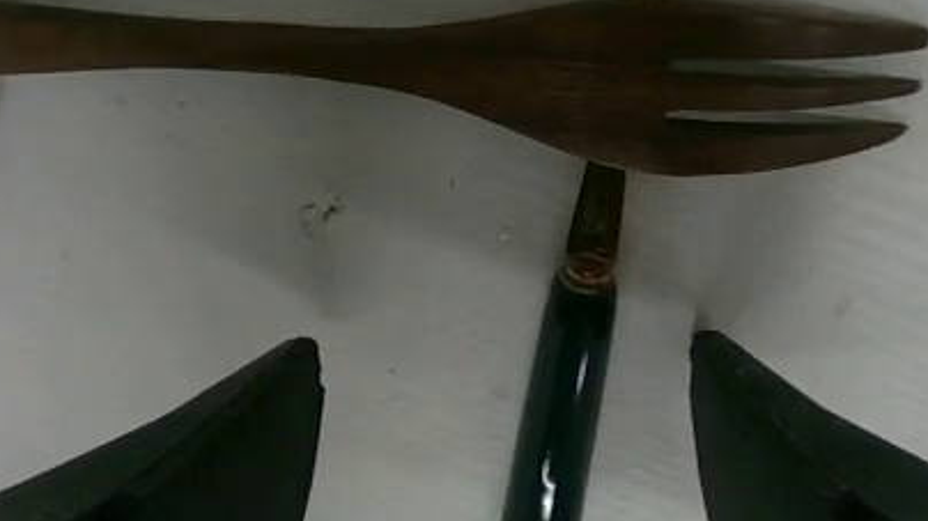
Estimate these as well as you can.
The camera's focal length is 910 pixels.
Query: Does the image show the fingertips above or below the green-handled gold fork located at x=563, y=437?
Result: above
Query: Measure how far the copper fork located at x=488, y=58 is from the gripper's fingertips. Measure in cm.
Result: 5.0cm
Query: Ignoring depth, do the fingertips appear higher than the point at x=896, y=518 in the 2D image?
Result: yes
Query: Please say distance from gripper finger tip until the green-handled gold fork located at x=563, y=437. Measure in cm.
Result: 2.1cm
